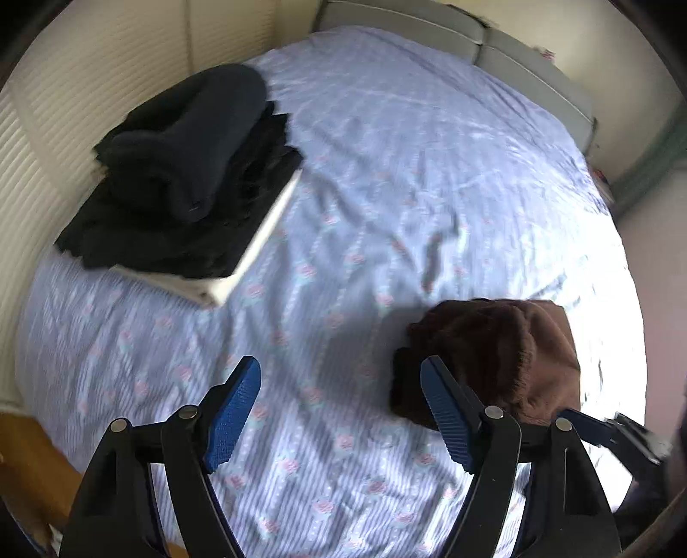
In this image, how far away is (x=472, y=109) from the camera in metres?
0.641

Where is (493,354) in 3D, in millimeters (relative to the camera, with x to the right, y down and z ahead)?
(138, 56, 207)

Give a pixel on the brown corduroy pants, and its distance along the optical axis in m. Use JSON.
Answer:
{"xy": [497, 356], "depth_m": 0.201}

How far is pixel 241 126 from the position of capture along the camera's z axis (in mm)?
207

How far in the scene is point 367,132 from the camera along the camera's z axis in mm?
450

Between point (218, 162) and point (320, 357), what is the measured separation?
223 millimetres

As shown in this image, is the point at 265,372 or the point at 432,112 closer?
the point at 265,372

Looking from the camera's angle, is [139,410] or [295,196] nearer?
[139,410]

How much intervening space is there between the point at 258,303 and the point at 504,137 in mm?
842

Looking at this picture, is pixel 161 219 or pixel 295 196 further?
pixel 295 196

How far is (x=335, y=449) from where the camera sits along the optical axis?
25.0 cm

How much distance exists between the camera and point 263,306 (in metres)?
0.294

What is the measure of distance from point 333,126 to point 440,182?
9.17 inches

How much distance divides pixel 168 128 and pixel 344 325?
27.6 cm

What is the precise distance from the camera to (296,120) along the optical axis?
1.432ft

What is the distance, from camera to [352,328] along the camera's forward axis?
0.981 feet

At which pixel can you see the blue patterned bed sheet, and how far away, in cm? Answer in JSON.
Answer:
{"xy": [365, 180], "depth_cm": 39.1}

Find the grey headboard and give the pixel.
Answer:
(472, 38)

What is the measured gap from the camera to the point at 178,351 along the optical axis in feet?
0.857

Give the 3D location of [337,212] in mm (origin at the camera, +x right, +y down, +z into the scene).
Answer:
(-6, -115, 359)
